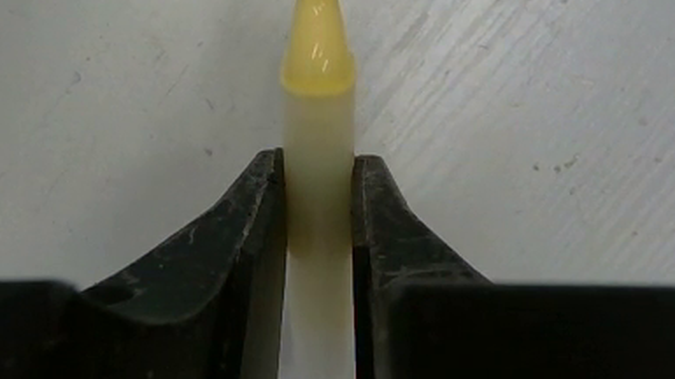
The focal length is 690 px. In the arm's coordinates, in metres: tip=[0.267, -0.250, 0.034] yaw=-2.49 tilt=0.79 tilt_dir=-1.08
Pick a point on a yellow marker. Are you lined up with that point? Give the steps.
Yellow marker: at (316, 74)
Where the gripper would land, going straight down: (323, 171)
Offset right in the picture ≈ -0.004 m
Offset up in the picture ≈ 0.023 m
Picture right, in the arm's axes = (cos(yaw), sin(yaw)) = (cos(-2.49), sin(-2.49)) = (-0.795, -0.606)
Picture up, in the arm's axes = (-sin(yaw), cos(yaw)) = (0.606, -0.795)
Move = offset right × picture right + offset up × picture up = -0.004 × (-0.795, -0.606) + 0.023 × (0.606, -0.795) = (0.017, -0.016) m
New position = tip + move = (0.267, -0.250) + (0.017, -0.016) = (0.284, -0.266) m
Length of the move = √(0.017² + (-0.016)²) = 0.023 m
Lined up (within 0.02 m)? 0.023 ≥ 0.02, so no
